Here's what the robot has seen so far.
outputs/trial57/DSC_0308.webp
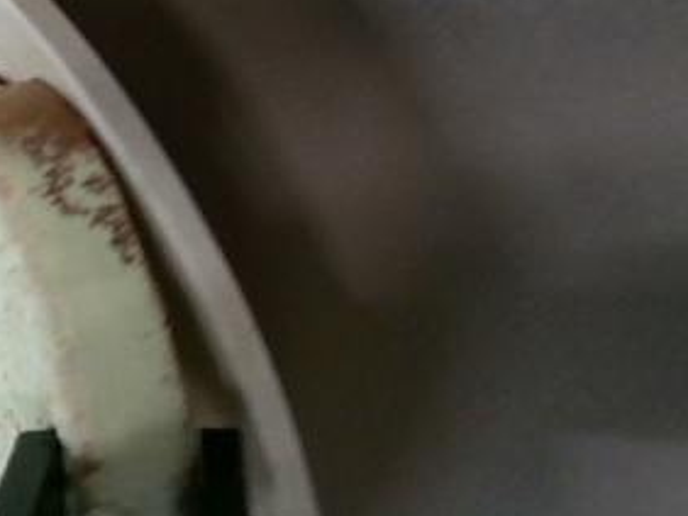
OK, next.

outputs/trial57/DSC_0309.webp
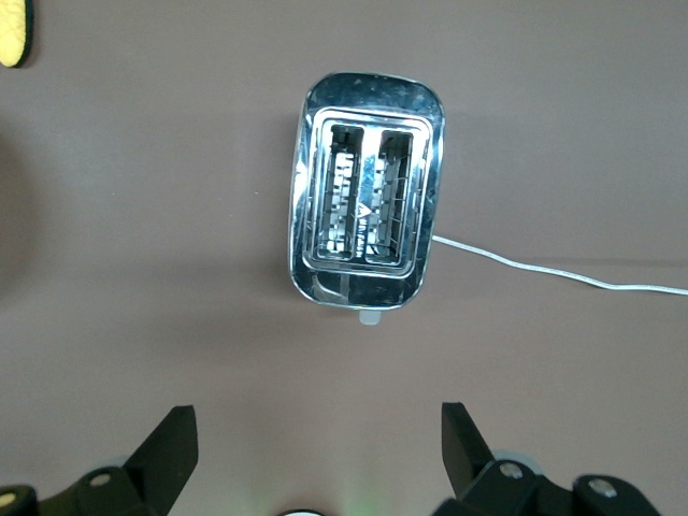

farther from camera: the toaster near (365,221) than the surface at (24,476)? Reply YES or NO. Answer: NO.
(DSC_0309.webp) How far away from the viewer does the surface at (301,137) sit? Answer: Looking through the camera, the surface at (301,137) is about 42.9cm away.
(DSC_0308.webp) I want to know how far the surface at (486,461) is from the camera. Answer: From the lens, the surface at (486,461) is about 19.3cm away.
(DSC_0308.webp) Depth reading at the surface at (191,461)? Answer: From the lens, the surface at (191,461) is about 15.6cm away.
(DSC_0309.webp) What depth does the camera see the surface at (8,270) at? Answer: The surface at (8,270) lies at roughly 61.3cm from the camera.
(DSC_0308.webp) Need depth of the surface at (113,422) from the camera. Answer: Seen from the camera, the surface at (113,422) lies at a depth of 14.9cm.
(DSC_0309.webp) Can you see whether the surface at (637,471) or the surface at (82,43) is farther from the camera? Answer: Between the surface at (637,471) and the surface at (82,43), the object deeper in the scene is the surface at (637,471).
